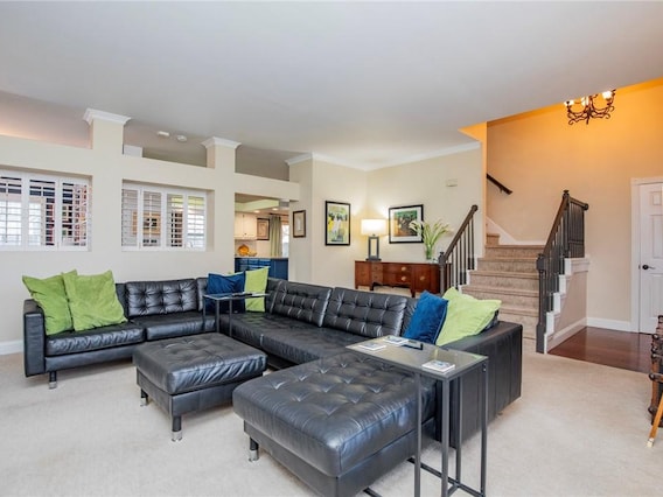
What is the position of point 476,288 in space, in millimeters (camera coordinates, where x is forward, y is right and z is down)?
(5026, 2074, 574)

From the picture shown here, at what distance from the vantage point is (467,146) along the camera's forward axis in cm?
552

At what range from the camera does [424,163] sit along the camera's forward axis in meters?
6.15

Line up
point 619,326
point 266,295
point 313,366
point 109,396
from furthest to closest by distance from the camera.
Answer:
1. point 619,326
2. point 266,295
3. point 109,396
4. point 313,366

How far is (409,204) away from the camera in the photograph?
637 centimetres

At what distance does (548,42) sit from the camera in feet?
8.98

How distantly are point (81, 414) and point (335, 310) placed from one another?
2086 millimetres

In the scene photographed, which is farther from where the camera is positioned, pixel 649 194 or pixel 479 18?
pixel 649 194

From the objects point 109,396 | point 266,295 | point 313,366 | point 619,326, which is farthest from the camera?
point 619,326

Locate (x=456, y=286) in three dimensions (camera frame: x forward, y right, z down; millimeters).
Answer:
(5284, 1879, 567)

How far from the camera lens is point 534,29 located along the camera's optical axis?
2577mm

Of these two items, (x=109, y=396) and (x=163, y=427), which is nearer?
(x=163, y=427)

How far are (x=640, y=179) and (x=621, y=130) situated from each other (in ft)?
2.55

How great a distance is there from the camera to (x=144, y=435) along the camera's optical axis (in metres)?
2.31

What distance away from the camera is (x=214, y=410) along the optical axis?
266 centimetres

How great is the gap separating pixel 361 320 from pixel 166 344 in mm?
1582

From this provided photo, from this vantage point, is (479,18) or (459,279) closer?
(479,18)

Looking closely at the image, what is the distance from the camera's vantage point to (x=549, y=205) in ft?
18.8

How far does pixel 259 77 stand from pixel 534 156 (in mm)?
4764

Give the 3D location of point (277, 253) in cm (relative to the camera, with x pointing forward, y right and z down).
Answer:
(1159, -172, 17)

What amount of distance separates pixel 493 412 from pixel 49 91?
5.05 metres

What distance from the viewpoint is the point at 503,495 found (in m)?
1.69

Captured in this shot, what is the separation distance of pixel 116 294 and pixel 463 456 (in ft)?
11.9
